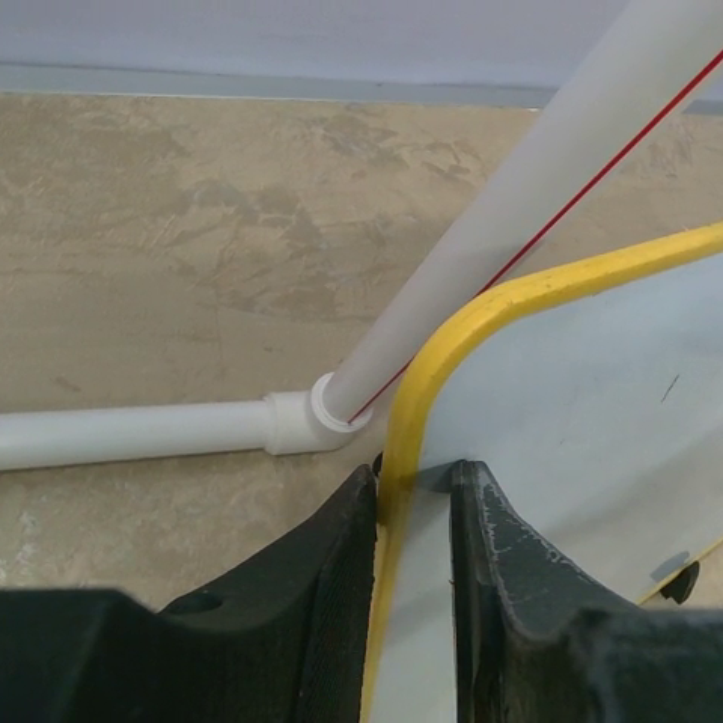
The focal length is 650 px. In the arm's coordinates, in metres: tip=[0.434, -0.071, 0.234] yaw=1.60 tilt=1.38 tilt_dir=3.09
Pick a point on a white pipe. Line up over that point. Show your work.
White pipe: at (668, 41)
Spot straight below the gripper: (424, 473)
Error right in the picture ≈ 0.021 m
Error up in the picture ≈ 0.071 m
Picture right, in the arm's axes = (cos(yaw), sin(yaw)) = (cos(1.60), sin(1.60)) = (-0.029, 1.000)
Picture up, in the arm's axes = (-sin(yaw), cos(yaw)) = (-1.000, -0.029)
Move = error right × picture right + error up × picture up = 0.021 × (-0.029, 1.000) + 0.071 × (-1.000, -0.029) = (-0.072, 0.019) m
Target = tip + move = (0.434, -0.071) + (-0.072, 0.019) = (0.362, -0.052) m
Length of the move = √((-0.072)² + 0.019²) = 0.074 m
Lined up already (within 0.02 m)? 0.074 ≥ 0.02, so no
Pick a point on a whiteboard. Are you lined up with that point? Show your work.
Whiteboard: at (642, 377)
Spot straight below the gripper: (424, 473)
Error right in the picture ≈ 0.062 m
Error up in the picture ≈ 0.035 m
Picture right, in the arm's axes = (cos(yaw), sin(yaw)) = (cos(1.60), sin(1.60)) = (-0.029, 1.000)
Picture up, in the arm's axes = (-sin(yaw), cos(yaw)) = (-1.000, -0.029)
Move = error right × picture right + error up × picture up = 0.062 × (-0.029, 1.000) + 0.035 × (-1.000, -0.029) = (-0.037, 0.061) m
Target = tip + move = (0.434, -0.071) + (-0.037, 0.061) = (0.397, -0.010) m
Length of the move = √((-0.037)² + 0.061²) = 0.071 m
Lined up (within 0.02 m)? 0.071 ≥ 0.02, so no
